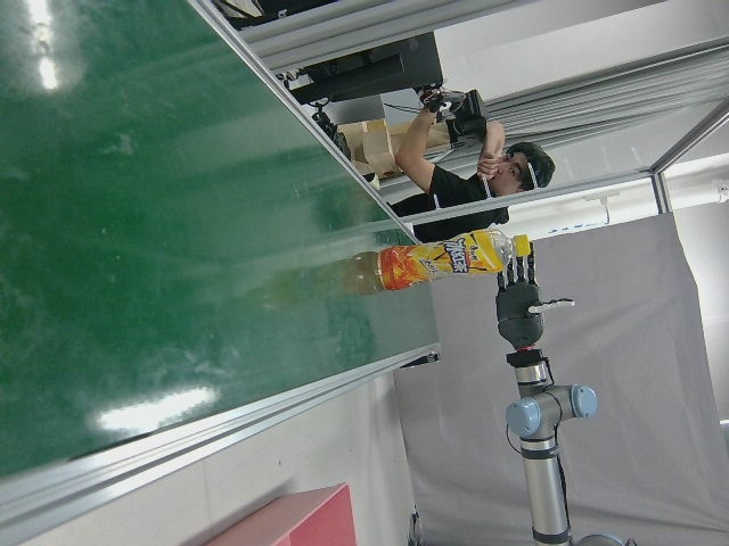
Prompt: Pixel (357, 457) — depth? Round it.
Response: 116 cm.

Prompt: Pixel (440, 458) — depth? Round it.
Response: 164 cm.

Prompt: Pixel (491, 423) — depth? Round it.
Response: 160 cm.

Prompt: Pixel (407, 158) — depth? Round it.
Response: 194 cm.

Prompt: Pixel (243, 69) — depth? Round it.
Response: 39 cm.

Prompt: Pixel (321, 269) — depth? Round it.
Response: 50 cm.

